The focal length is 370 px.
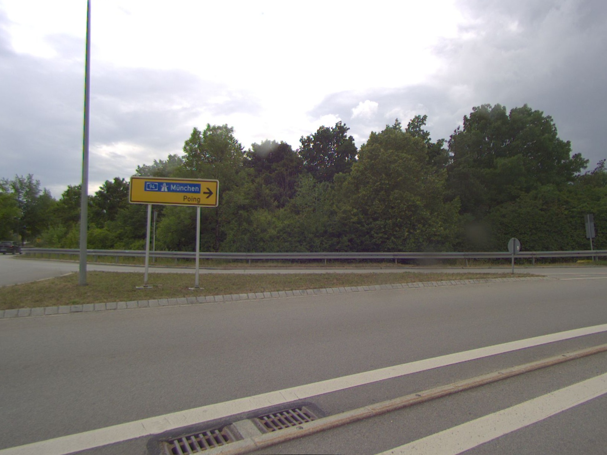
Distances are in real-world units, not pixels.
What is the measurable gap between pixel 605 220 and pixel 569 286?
2051cm

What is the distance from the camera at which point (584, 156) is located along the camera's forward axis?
106ft

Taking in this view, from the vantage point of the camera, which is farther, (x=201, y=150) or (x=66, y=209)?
(x=66, y=209)

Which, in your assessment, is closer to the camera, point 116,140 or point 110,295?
point 110,295

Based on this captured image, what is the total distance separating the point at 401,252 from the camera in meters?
20.1

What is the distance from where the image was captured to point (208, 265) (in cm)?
1890

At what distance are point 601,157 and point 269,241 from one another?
28.4 meters

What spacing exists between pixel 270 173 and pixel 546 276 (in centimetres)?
3372

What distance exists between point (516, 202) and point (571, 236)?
438 centimetres

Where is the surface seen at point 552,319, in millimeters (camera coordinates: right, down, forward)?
(4398, 1564, 6581)

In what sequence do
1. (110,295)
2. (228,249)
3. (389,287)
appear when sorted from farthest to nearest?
(228,249) → (389,287) → (110,295)

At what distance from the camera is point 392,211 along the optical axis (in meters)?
21.9

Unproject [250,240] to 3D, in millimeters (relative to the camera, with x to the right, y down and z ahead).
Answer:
(-3022, 703, 21461)

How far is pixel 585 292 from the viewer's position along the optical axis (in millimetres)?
9721

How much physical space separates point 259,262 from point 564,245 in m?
21.5

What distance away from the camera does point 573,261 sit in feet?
71.0

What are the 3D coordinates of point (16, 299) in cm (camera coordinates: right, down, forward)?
(-543, 131, 706)

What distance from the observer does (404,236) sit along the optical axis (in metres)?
21.4

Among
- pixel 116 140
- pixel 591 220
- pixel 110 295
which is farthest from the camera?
pixel 591 220

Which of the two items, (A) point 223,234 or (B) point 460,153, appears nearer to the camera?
(A) point 223,234

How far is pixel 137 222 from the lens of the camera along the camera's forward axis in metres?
30.6

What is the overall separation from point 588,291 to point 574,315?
387cm

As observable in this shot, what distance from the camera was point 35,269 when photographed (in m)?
14.7
